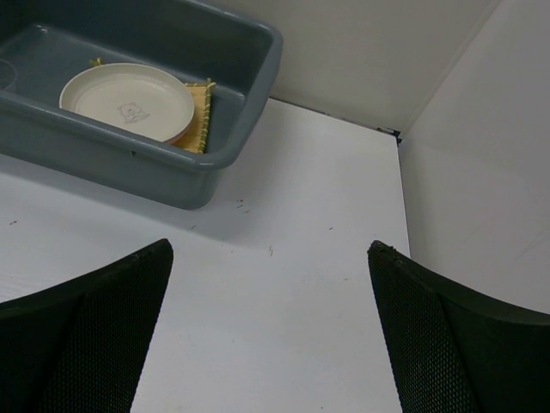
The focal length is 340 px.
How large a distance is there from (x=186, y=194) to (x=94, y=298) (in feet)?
1.245

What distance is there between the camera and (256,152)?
0.606m

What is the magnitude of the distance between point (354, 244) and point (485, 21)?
0.431 m

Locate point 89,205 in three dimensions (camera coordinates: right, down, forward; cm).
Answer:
(-26.7, 0.2, 46.3)

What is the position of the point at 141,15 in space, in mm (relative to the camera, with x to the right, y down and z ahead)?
(-256, -342, 605)

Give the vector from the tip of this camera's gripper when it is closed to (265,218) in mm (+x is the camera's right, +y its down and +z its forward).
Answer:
(-20, 4, 379)

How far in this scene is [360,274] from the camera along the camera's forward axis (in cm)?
51.3

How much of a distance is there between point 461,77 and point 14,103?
26.33 inches

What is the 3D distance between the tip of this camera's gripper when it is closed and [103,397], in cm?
7.9

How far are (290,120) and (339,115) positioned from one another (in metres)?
0.136

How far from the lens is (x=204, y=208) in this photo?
51.0 cm

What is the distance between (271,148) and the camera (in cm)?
62.1

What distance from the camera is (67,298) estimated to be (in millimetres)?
82

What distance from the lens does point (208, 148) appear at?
1.883 ft

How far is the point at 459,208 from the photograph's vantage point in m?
0.514

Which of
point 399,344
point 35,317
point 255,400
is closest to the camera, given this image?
point 35,317

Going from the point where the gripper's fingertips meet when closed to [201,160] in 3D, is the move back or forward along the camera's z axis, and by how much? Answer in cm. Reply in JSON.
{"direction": "forward", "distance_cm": 22.7}

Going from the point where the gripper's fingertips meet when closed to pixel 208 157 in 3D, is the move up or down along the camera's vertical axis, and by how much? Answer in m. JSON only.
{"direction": "up", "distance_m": 0.072}

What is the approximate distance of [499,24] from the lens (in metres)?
0.524

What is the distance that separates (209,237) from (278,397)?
0.224 metres

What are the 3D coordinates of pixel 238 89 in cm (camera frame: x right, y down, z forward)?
(-8.8, -22.9, 67.1)

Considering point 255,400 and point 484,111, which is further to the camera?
point 484,111

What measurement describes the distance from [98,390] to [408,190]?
0.676m

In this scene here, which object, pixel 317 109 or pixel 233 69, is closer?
pixel 233 69

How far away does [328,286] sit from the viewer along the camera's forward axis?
488mm

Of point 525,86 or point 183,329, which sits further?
point 525,86

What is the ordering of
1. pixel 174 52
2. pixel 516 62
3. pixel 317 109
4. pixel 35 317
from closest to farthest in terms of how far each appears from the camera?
pixel 35 317
pixel 516 62
pixel 174 52
pixel 317 109
